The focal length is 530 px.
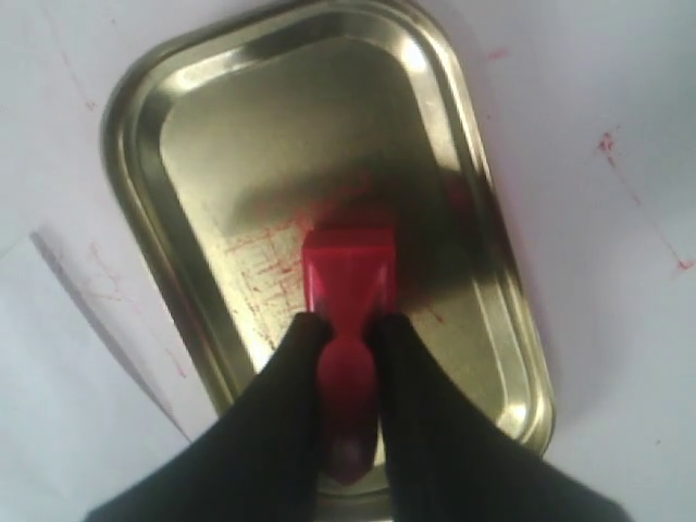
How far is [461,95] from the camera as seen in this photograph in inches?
4.88

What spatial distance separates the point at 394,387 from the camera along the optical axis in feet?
0.296

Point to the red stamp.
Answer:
(348, 266)

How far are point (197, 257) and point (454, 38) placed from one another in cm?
8.3

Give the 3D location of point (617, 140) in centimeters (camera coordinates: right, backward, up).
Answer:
(6.3, -12.5, 2.2)

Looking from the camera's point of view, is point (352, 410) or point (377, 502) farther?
point (377, 502)

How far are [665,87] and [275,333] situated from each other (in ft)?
0.365

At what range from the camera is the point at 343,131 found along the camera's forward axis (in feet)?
0.423

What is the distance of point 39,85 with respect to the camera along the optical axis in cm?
13.3

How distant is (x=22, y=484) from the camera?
16.3 cm

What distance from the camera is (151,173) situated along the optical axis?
13.5 centimetres

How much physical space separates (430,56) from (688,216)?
0.072 meters

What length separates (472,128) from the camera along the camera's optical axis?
0.126m

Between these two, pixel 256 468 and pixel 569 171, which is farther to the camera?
pixel 569 171

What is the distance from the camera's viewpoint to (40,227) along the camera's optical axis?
0.466ft

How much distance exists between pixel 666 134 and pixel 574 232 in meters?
0.029

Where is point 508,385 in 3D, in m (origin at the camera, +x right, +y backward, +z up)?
(0.043, -0.144, -0.040)

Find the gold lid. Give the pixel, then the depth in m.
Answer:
(143, 131), 0.132 m

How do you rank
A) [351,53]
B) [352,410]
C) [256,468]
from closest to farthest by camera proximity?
1. [256,468]
2. [352,410]
3. [351,53]
